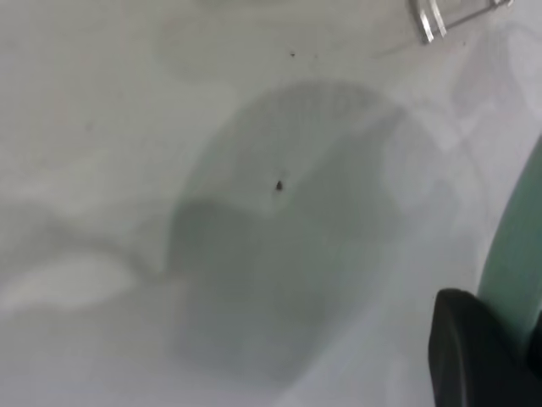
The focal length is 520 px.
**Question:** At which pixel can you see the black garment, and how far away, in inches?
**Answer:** This photo doesn't show any black garment.

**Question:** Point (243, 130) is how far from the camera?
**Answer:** 9.6 inches.

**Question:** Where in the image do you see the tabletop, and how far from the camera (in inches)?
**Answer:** (102, 102), 8.1 inches

